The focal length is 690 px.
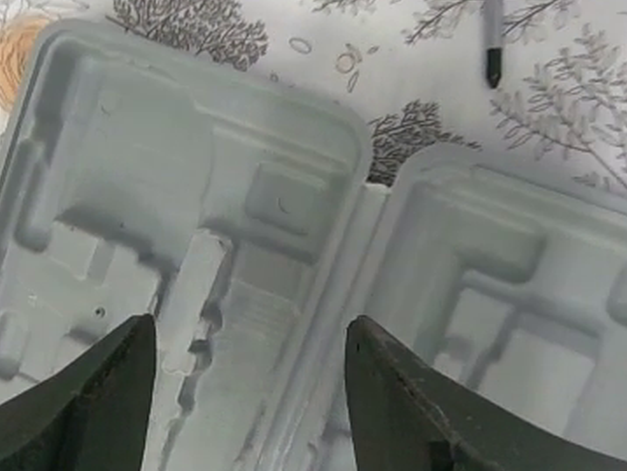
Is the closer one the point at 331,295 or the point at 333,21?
the point at 331,295

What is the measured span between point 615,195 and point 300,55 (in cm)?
10.8

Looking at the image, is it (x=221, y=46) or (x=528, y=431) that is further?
(x=221, y=46)

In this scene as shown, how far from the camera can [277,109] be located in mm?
208

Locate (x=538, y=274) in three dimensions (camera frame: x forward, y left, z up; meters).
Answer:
(0.210, -0.066, -0.012)

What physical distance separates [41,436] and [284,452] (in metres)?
0.151

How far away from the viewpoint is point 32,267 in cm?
23.8

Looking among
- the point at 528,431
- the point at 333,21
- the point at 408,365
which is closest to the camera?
the point at 528,431

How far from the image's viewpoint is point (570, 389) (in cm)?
20.5

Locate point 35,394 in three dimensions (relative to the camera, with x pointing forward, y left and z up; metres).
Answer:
(0.095, 0.040, -0.023)

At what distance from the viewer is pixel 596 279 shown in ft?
0.682

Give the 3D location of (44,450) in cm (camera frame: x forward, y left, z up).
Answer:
(7.5, 3.1, -2.5)

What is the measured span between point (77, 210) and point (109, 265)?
0.029 meters

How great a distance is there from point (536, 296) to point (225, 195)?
10.3 cm

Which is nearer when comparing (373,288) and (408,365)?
(408,365)

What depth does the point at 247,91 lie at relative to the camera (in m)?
0.208

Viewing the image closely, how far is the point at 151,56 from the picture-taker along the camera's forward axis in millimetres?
215

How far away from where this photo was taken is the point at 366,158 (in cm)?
20.3

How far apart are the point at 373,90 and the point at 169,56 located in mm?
67

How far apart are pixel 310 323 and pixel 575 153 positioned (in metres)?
0.096

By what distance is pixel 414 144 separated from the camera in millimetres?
225

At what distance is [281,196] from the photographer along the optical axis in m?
0.227

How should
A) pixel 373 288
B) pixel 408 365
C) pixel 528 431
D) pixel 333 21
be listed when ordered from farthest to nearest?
pixel 333 21 → pixel 373 288 → pixel 408 365 → pixel 528 431
